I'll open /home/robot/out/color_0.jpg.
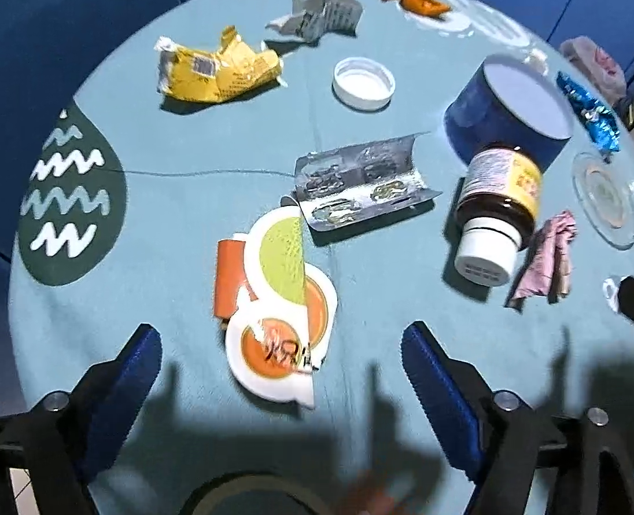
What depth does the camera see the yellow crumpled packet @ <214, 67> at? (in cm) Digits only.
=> 18.9
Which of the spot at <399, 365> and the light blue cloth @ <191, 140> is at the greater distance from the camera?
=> light blue cloth @ <191, 140>
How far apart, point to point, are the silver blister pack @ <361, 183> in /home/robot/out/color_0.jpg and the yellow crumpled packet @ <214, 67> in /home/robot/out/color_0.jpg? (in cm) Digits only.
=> 11.5
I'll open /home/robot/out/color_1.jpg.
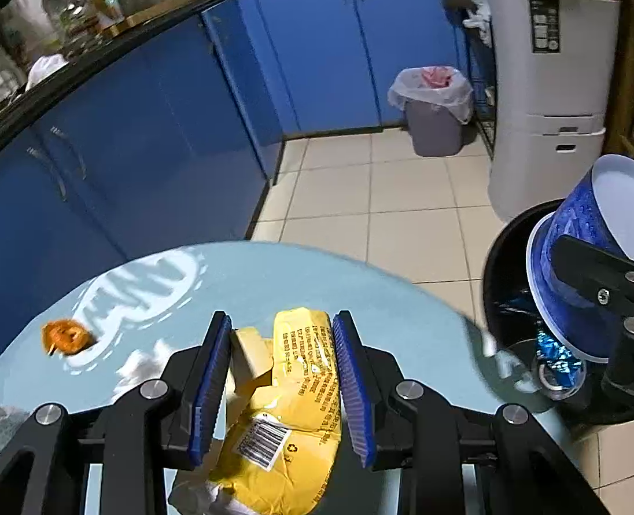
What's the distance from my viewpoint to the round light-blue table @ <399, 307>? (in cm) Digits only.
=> 23.6
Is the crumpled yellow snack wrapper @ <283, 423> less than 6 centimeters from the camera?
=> No.
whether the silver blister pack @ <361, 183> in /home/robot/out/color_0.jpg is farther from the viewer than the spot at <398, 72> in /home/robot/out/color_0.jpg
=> No.
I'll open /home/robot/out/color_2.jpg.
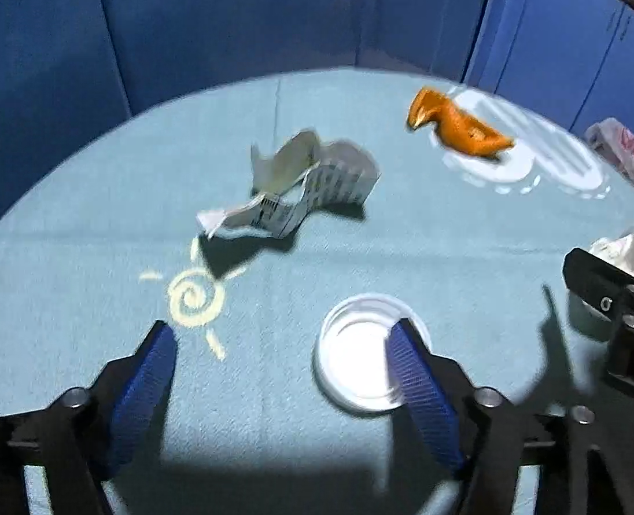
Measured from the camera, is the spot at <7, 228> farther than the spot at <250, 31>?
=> No.
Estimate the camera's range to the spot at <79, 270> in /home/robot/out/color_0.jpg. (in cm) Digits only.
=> 15.4
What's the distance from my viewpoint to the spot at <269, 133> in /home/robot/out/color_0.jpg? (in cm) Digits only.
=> 19.6
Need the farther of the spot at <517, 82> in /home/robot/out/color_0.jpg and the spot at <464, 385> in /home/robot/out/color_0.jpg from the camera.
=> spot at <517, 82> in /home/robot/out/color_0.jpg
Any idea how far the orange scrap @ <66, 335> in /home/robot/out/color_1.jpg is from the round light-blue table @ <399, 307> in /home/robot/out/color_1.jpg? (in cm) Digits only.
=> 28.6
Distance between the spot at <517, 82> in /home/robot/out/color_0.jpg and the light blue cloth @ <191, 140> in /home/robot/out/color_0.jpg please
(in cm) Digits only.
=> 20.4
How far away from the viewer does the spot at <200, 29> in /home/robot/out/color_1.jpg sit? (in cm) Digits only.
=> 89.7
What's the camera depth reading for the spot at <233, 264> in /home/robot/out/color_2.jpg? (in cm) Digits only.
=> 13.9
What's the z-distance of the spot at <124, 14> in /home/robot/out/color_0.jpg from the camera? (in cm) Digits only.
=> 27.0
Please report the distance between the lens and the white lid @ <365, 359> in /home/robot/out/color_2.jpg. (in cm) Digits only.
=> 11.9
